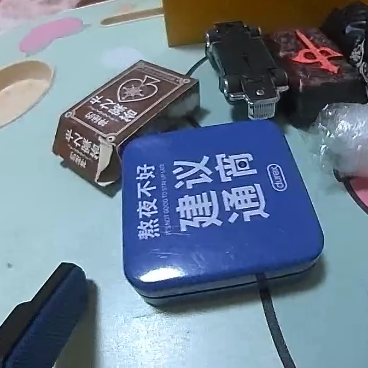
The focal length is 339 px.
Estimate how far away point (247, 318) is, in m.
0.106
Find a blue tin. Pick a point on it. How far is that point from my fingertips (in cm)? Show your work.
Where the fingertips would meet: at (228, 258), depth ≈ 13.1 cm
Blue tin: at (220, 202), depth ≈ 11.0 cm
Ahead = object depth − fingertip depth = 11.0 − 13.1 = -2.1 cm
Right of the fingertips ≈ -0.3 cm
Down from the fingertips ≈ -2.4 cm
Straight-line distance = √(ahead² + right² + down²) = √((-2.1)² + (-0.3)² + (-2.4)²) = 3.2 cm
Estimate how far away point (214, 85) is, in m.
0.181
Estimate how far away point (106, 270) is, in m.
0.116
